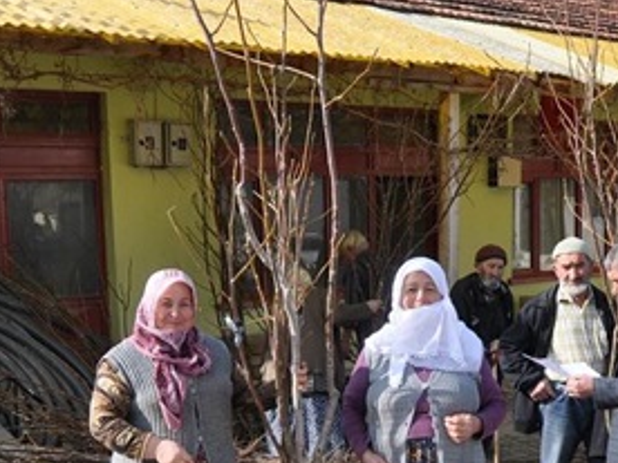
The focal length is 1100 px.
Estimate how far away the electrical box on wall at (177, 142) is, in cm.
826.6
